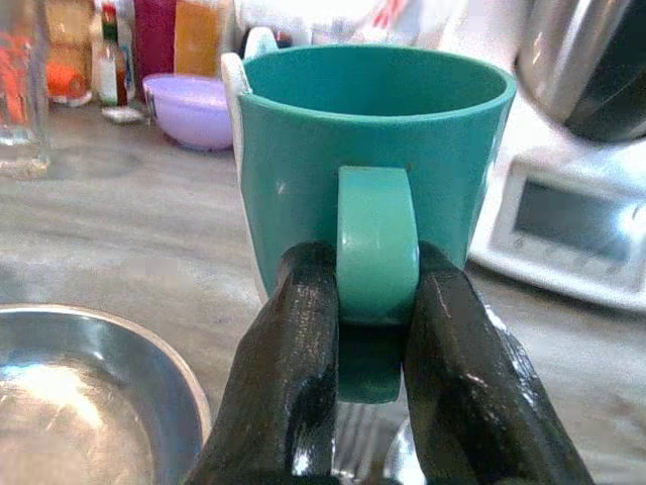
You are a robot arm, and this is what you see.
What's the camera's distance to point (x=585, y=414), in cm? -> Close to 23.6 centimeters.
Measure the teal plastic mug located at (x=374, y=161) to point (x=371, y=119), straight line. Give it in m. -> My estimate is 0.009 meters.
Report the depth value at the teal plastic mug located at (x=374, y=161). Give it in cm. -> It's 8.9 centimeters away.
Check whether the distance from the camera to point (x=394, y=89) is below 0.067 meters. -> No.
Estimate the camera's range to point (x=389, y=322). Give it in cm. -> Point (x=389, y=322) sits about 7.4 centimeters away.
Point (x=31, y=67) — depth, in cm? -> About 32.1 centimeters from the camera.
